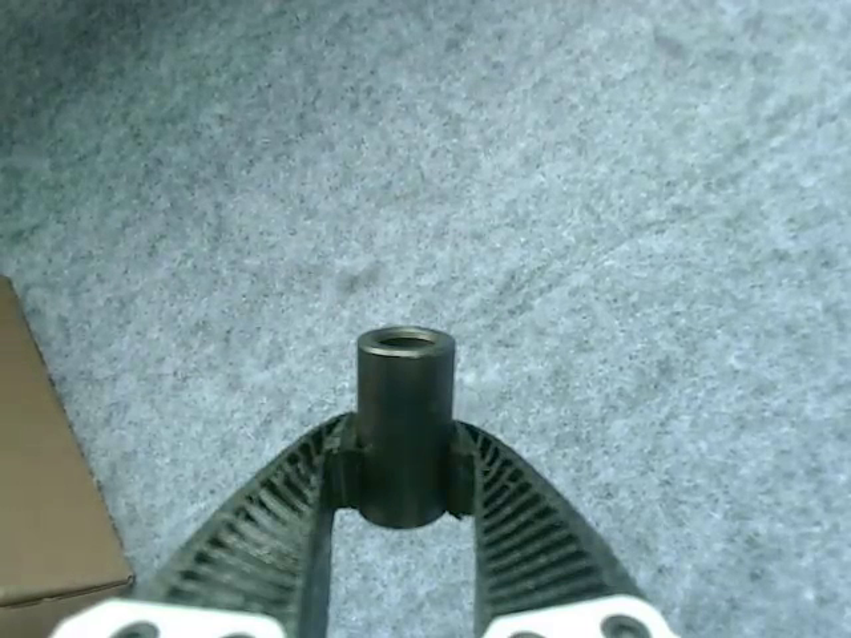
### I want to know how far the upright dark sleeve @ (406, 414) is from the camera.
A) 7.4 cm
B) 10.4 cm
B) 10.4 cm

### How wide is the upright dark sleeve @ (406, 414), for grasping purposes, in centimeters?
1.8 cm

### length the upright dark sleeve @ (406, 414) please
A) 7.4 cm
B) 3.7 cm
B) 3.7 cm

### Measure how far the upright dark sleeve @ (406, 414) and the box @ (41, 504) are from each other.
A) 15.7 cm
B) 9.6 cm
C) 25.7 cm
A) 15.7 cm

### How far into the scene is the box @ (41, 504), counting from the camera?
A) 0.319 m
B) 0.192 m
B) 0.192 m

